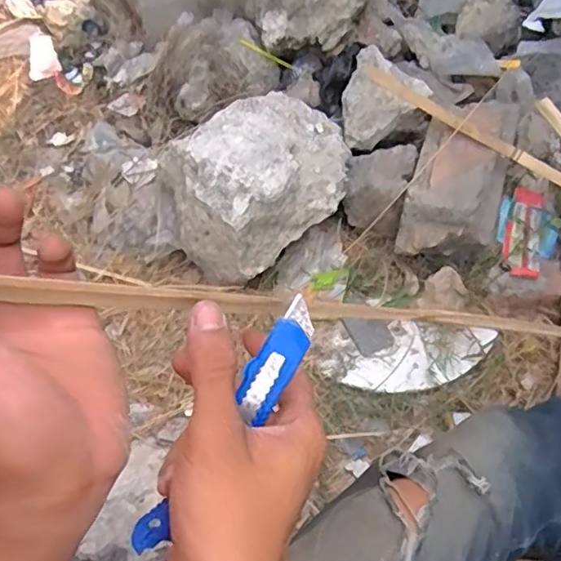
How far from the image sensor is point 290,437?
0.939ft

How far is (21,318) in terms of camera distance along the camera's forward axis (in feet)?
0.890

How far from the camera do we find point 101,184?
1.092 metres

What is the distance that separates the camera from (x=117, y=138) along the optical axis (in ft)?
3.886

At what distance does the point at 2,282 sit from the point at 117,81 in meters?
1.164

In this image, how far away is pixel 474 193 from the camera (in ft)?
2.913

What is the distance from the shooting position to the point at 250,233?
85.8cm

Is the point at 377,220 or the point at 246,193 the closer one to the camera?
the point at 246,193

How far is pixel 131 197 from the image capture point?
106.9cm

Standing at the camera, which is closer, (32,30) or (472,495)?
(472,495)

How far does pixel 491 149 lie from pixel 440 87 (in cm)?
29.9

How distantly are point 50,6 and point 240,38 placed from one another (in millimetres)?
591

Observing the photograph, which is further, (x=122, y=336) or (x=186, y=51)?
(x=186, y=51)

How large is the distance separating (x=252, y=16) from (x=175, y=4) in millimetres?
242

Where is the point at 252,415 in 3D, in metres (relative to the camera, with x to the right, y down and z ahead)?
(-0.015, 0.072, 0.305)

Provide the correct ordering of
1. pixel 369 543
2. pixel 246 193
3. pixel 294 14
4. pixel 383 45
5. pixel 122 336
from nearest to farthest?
1. pixel 369 543
2. pixel 246 193
3. pixel 122 336
4. pixel 294 14
5. pixel 383 45

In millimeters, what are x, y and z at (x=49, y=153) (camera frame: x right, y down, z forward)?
(-473, -259, 1187)

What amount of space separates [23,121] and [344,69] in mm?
677

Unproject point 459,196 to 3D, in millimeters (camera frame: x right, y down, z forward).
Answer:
(274, -129, 880)

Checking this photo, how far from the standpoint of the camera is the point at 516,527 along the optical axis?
49.3 centimetres

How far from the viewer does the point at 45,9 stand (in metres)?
1.416

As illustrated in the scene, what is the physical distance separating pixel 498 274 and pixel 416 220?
6.55 inches

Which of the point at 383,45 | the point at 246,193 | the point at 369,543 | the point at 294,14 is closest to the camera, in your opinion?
the point at 369,543
